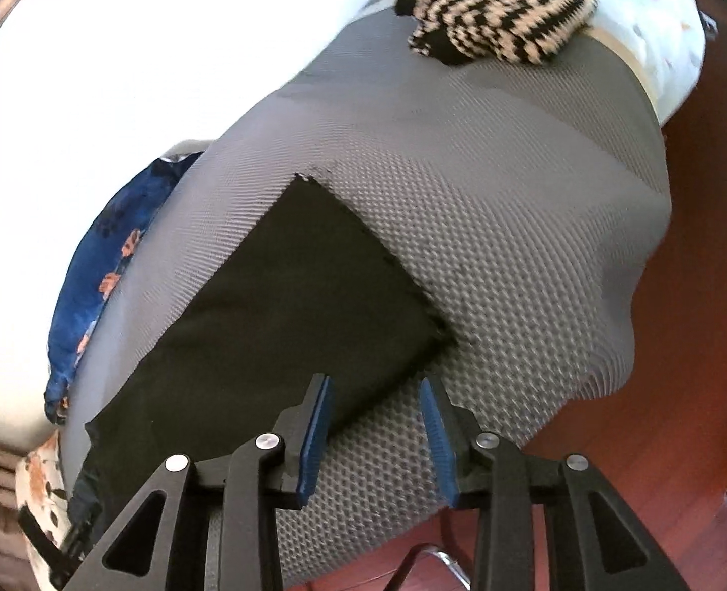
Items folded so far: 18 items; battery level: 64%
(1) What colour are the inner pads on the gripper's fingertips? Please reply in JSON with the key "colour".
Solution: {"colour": "blue"}
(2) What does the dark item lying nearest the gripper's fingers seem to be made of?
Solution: It seems to be made of soft fabric.
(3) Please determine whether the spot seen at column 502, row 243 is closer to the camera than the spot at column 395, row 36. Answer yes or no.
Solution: Yes
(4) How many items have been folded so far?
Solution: 18 items
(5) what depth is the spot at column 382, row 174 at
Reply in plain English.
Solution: From the lens, the spot at column 382, row 174 is about 226 mm away.
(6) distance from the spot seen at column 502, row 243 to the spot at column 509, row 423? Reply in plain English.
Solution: The actual distance between the spot seen at column 502, row 243 and the spot at column 509, row 423 is close to 97 mm.
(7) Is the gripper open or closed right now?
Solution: The gripper is open, with a gap between its two fingers.
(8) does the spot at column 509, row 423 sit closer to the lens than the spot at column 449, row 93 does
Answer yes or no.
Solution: Yes
